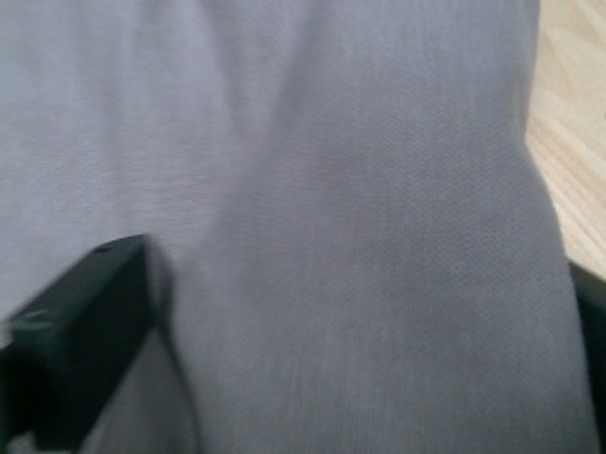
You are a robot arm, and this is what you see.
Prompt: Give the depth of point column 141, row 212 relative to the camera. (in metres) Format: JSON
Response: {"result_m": 0.098}

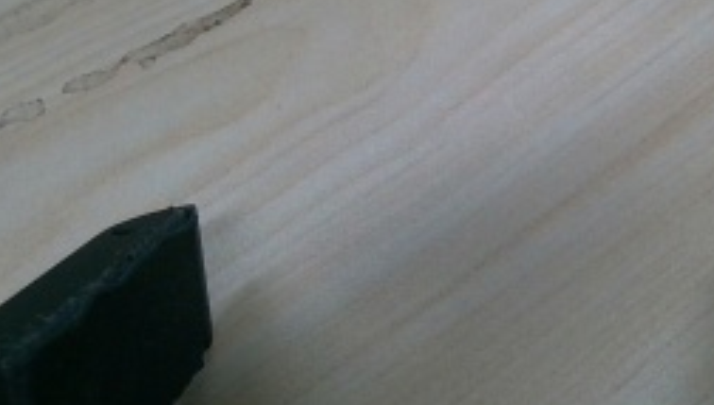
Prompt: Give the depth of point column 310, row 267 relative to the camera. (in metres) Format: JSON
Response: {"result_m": 0.112}

